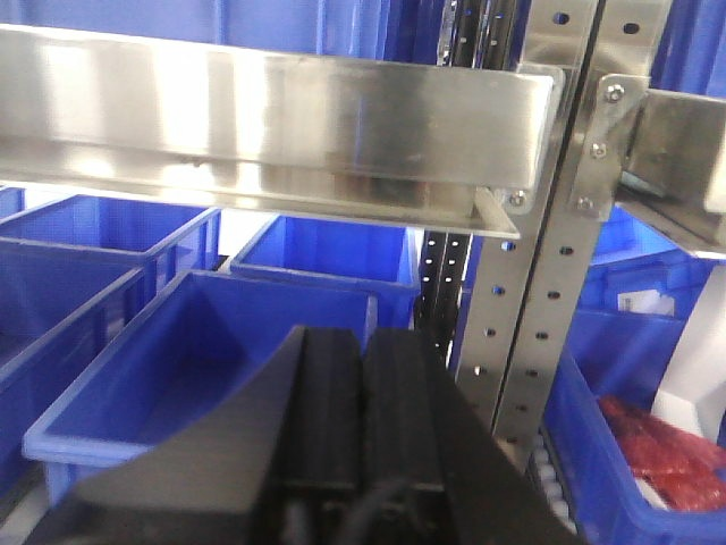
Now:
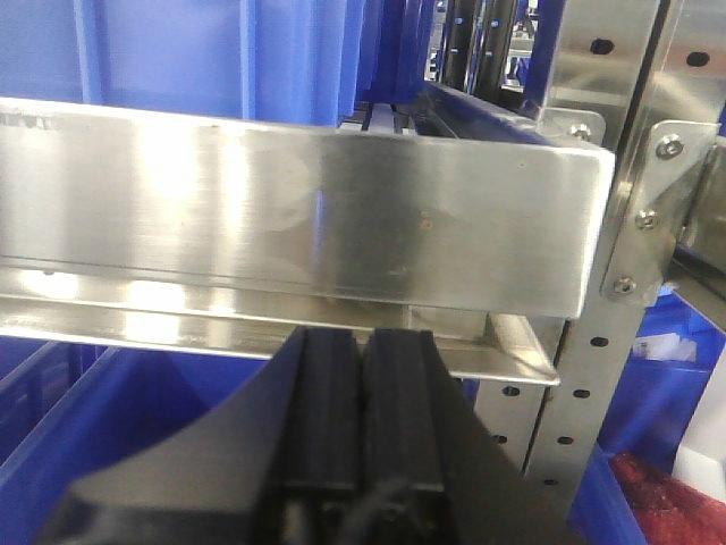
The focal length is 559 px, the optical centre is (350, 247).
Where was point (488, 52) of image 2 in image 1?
[493, 41]
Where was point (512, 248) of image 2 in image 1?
[488, 141]
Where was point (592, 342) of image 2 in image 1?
[561, 251]
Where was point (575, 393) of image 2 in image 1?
[549, 294]
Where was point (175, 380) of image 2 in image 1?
[215, 324]
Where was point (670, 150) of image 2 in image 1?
[614, 96]
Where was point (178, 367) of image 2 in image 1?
[219, 312]
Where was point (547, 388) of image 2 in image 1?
[527, 291]
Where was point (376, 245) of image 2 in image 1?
[399, 139]
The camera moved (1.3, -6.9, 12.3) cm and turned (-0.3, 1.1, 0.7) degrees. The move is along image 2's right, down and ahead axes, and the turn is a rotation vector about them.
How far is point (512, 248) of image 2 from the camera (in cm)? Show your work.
Same point in image 1: (488, 141)
Lens distortion: small
With the camera's turn undone = (488, 141) rotated by (0.3, -1.1, -0.7) degrees = (475, 137)
Shift in y = 137 - 248 = -111 px
Pixels from centre = 137 - 247 = -110 px
Depth = (focal length × move down - pixels from centre × move ahead) / shift = (559 × (-6.9) - (-110) × 12.3) / (-111) = (-3857.1 - (-1353)) / (-111) = -2504.1 / (-111) = 22.6 cm
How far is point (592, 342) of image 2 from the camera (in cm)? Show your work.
Same point in image 1: (561, 251)
Lens distortion: small
With the camera's turn undone = (561, 251) rotated by (0.3, -1.1, -0.7) degrees = (549, 246)
Shift in y = 246 - 342 = -96 px
Pixels from centre = 246 - 247 = -1 px
Depth = (focal length × move down - pixels from centre × move ahead) / shift = (559 × (-6.9) - (-1) × 12.3) / (-96) = (-3857.1 - (-12.3)) / (-96) = -3844.8 / (-96) = 40.1 cm
